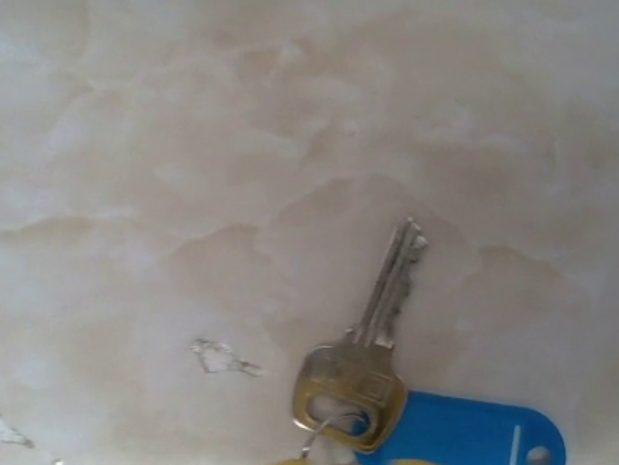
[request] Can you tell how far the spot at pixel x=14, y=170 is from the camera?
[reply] approx. 0.137 metres
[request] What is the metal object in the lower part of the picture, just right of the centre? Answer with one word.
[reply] Key
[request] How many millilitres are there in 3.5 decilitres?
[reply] There are 350 millilitres in 3.5 decilitres.
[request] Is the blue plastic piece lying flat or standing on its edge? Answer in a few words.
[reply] Lying flat
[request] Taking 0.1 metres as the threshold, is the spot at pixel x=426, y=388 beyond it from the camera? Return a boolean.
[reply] true
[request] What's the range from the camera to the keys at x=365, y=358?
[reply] approx. 0.131 metres
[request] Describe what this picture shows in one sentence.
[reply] A metal key with a blue plastic tag lies on a beige, marble-patterned surface that has a few chipped spots.
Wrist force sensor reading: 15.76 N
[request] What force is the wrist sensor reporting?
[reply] The wrist sensor is reporting 15.76 N.
